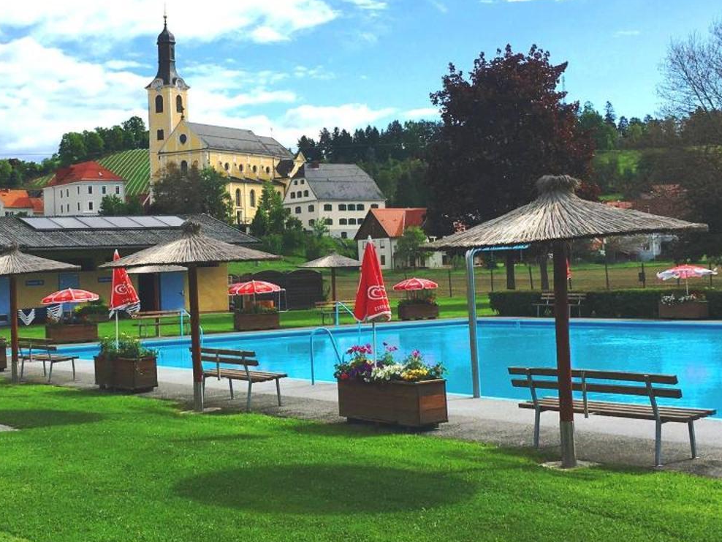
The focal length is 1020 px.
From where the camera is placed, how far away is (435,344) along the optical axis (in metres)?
28.6

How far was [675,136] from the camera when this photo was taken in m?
45.3

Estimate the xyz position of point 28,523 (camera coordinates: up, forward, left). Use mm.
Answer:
(-1868, 7473, 2470)

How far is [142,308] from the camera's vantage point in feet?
131

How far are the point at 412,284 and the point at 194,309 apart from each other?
63.7 ft

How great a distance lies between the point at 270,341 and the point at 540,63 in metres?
17.0

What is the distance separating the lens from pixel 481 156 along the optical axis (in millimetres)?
39416

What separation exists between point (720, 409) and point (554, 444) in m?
5.83

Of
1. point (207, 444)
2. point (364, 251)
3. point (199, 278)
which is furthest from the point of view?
point (199, 278)

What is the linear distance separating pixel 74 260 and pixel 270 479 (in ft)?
102

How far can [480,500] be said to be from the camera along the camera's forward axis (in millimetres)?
8172

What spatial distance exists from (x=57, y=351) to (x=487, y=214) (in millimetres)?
19517

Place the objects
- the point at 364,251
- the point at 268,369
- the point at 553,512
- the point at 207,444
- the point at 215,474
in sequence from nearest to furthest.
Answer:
the point at 553,512, the point at 215,474, the point at 207,444, the point at 364,251, the point at 268,369

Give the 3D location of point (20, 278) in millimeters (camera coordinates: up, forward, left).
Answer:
(-287, 36502, 12528)

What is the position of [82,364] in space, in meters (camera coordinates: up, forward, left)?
(-2.08, 22.28, 6.19)

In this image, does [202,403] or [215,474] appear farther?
[202,403]

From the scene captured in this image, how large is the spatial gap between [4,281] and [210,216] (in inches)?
583

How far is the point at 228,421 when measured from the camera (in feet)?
42.9

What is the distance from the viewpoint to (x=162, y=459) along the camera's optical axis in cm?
1005

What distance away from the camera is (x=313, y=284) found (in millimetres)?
41671

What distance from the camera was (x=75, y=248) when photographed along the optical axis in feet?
123

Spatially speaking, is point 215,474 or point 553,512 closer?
point 553,512

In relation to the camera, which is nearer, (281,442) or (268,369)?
(281,442)
